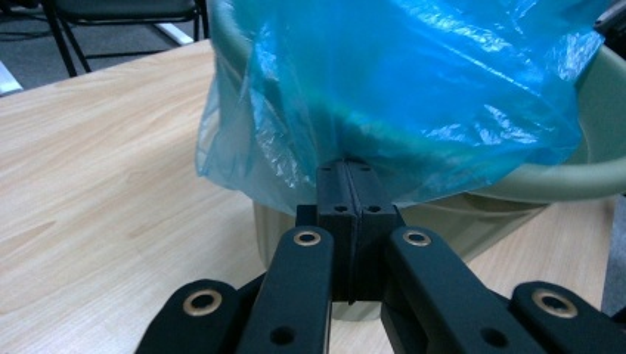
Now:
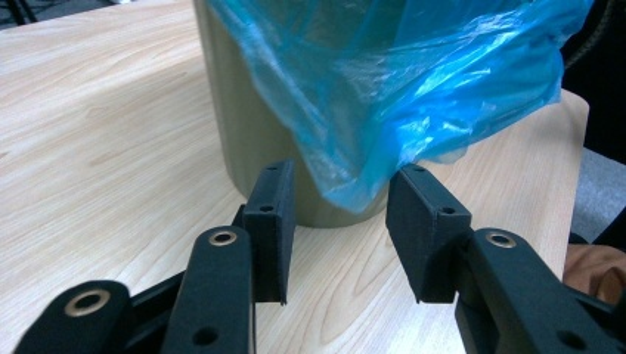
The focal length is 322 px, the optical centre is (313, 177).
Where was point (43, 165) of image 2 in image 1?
[87, 236]
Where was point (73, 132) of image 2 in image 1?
[114, 198]
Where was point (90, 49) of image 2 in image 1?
[131, 104]
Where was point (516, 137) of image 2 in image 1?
[542, 213]
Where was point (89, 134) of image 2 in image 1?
[129, 202]
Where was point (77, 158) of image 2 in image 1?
[118, 229]
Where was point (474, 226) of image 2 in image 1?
hidden
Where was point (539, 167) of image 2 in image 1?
[566, 248]
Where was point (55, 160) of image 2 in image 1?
[97, 230]
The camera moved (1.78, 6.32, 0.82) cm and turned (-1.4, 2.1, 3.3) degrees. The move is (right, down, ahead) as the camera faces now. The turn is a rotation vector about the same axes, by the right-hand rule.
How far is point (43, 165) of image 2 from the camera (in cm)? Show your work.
Match in image 1: (87, 236)
Lens distortion: small
Corrected for the turn = (87, 236) rotated by (1.4, -2.1, -3.3) degrees = (74, 243)
Shift in y = 243 - 165 = 78 px
Pixels from centre = 243 - 177 = 66 px
Depth = (focal length * move down - pixels from centre * move ahead) / shift = (322 * 6.32 - 66 * 0.82) / 78 = (2035.04 - 54.12) / 78 = 1980.92 / 78 = 25.4 cm
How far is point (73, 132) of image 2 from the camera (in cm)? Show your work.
Match in image 1: (114, 198)
Lens distortion: small
Corrected for the turn = (114, 198) rotated by (1.4, -2.1, -3.3) degrees = (99, 203)
Shift in y = 203 - 132 = 71 px
Pixels from centre = 203 - 177 = 26 px
Depth = (focal length * move down - pixels from centre * move ahead) / shift = (322 * 6.32 - 26 * 0.82) / 71 = (2035.04 - 21.32) / 71 = 2013.72 / 71 = 28.4 cm
